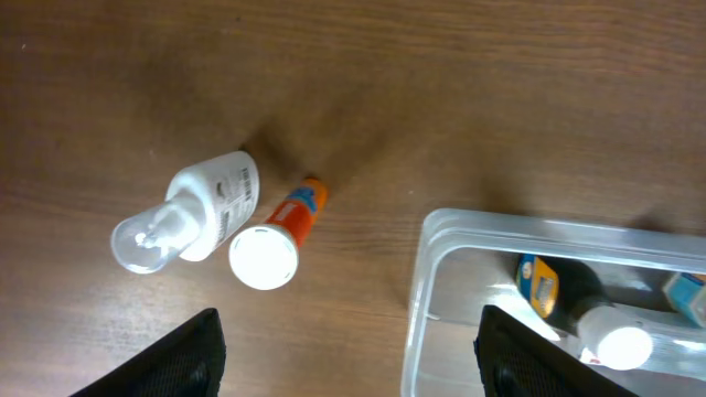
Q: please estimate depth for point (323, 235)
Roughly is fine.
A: The distance from the camera to point (323, 235) is 13 in.
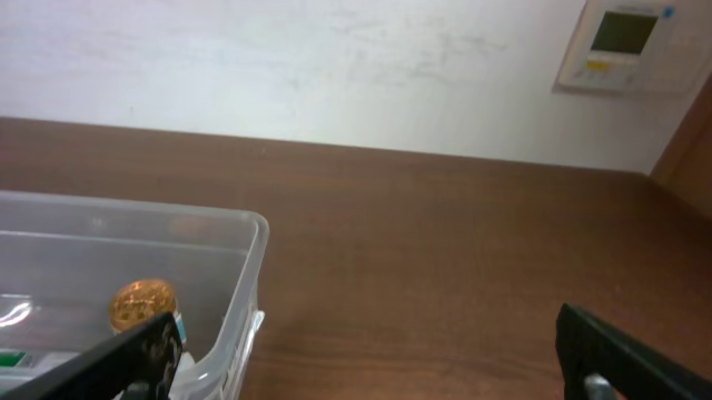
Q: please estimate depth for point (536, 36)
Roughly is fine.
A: The distance from the camera to point (536, 36) is 21 in.
